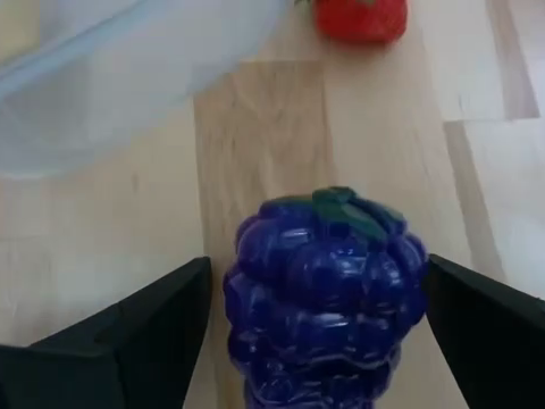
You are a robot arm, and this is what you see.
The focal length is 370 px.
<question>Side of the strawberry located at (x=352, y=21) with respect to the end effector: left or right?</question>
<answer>right</answer>
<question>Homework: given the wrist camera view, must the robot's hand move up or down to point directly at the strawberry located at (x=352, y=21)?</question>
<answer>up</answer>
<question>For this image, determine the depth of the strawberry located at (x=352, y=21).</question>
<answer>121 mm</answer>
